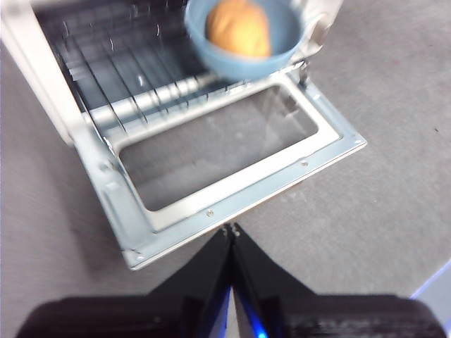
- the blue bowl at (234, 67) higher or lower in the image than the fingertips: higher
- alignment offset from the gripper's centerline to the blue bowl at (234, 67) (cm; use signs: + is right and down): (0.3, -5.5)
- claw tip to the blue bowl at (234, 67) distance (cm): 22.5
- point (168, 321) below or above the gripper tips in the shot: below
